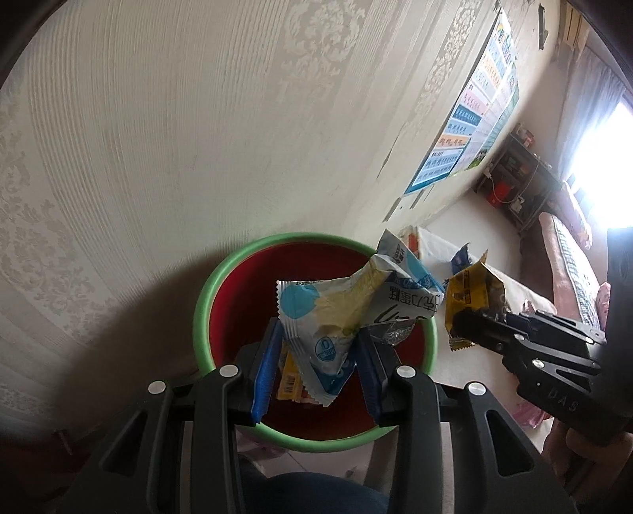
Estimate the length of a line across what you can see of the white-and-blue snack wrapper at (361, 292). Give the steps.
Actual span ≈ 7.5 cm
Edges: (292, 352), (410, 251)
Span in pixels = √((410 - 292)² + (352 - 251)²) = 155 px
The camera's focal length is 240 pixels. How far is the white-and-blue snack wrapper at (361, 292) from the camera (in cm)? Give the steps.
Distance = focal length × actual span / span in pixels = 240 × 7.5 / 155 = 11.6 cm
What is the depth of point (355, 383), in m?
0.304
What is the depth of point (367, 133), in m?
0.287
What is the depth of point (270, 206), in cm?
27.4
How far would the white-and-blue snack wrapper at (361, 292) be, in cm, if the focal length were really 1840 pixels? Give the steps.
Distance = focal length × actual span / span in pixels = 1840 × 7.5 / 155 = 89.0 cm
